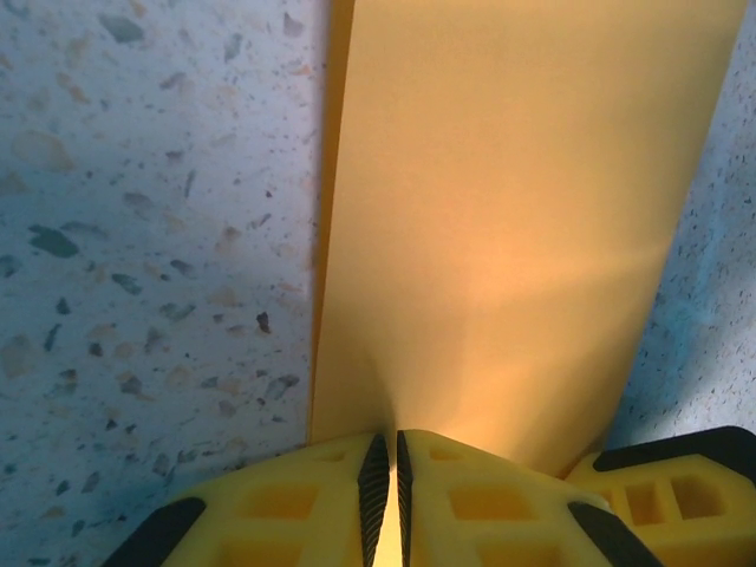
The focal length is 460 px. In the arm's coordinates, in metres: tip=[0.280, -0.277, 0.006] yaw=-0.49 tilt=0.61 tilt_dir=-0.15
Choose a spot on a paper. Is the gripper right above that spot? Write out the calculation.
Paper: at (521, 138)
Where the gripper would land: (384, 451)
Offset right in the picture ≈ 0.032 m
Offset up in the picture ≈ 0.061 m
Picture right, in the arm's axes = (cos(yaw), sin(yaw)) = (cos(-0.49), sin(-0.49)) = (0.882, -0.471)
Picture up, in the arm's axes = (-sin(yaw), cos(yaw)) = (0.471, 0.882)
Move = offset right × picture right + offset up × picture up = 0.032 × (0.882, -0.471) + 0.061 × (0.471, 0.882) = (0.057, 0.039) m
Target = tip + move = (0.280, -0.277) + (0.057, 0.039) = (0.337, -0.238) m
Length of the move = √(0.057² + 0.039²) = 0.069 m
Lined up (within 0.02 m)? 0.069 ≥ 0.02, so no
